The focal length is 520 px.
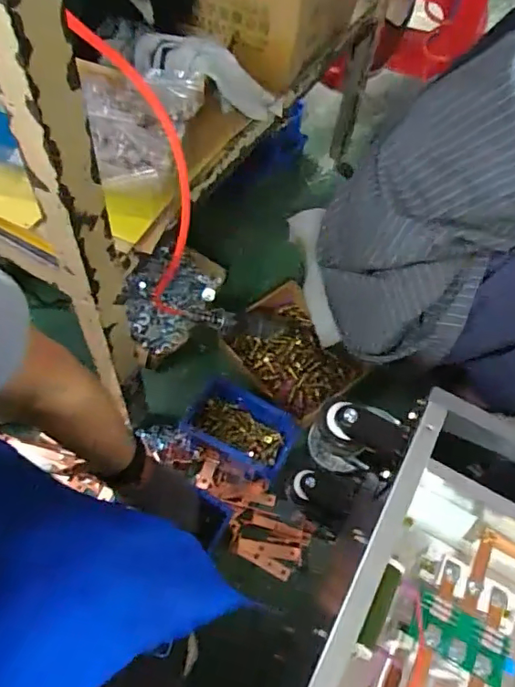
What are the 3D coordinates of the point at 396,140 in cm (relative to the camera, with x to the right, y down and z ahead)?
(17.0, -24.7, 62.9)

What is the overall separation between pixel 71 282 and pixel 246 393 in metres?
0.363

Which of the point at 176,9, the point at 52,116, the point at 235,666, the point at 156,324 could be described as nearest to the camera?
the point at 52,116

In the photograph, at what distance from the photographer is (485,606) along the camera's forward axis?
47.7 centimetres

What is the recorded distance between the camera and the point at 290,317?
3.061ft

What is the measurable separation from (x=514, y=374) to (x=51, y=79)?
0.548 m

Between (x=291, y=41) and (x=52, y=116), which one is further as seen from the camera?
(x=291, y=41)

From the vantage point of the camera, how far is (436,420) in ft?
1.668

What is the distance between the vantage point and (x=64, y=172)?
393 millimetres

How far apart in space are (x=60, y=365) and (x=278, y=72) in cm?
53.3

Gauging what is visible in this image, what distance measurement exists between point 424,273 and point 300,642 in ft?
1.613

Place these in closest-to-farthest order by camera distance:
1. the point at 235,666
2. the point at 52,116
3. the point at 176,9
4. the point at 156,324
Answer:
the point at 52,116, the point at 235,666, the point at 176,9, the point at 156,324

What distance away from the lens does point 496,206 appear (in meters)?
0.555

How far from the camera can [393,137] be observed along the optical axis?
635 millimetres

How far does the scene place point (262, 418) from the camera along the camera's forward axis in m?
0.807

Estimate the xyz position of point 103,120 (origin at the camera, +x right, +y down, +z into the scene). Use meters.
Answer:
(-0.155, -0.225, 0.521)

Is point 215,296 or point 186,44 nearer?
point 186,44

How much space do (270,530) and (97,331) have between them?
0.385 metres

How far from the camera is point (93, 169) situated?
42.2cm

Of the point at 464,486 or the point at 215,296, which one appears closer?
the point at 464,486

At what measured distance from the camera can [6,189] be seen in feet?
1.812

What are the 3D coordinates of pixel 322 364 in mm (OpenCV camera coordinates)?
(113, 35, 892)
